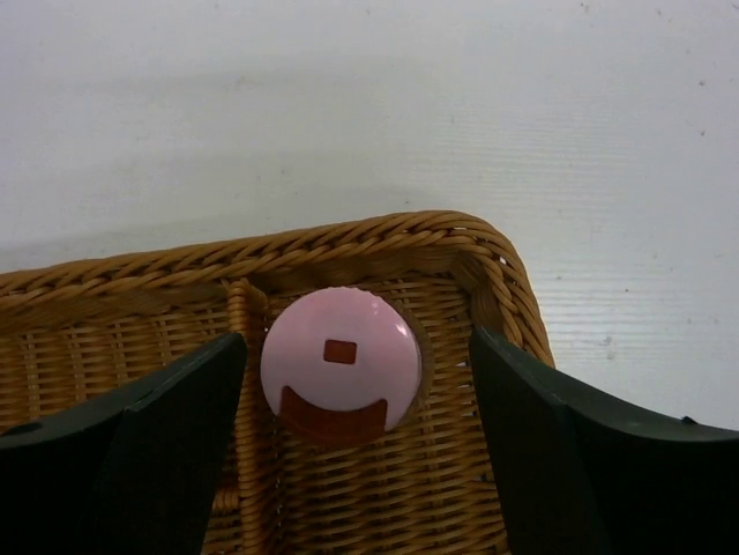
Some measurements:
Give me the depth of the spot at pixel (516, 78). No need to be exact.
approximately 28 centimeters
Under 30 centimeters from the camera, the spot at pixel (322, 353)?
yes
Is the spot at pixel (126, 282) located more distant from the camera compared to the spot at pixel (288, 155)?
no
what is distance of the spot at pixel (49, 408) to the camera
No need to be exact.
approximately 24 centimeters
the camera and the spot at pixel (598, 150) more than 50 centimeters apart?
no
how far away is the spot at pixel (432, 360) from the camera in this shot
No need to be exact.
approximately 23 centimeters
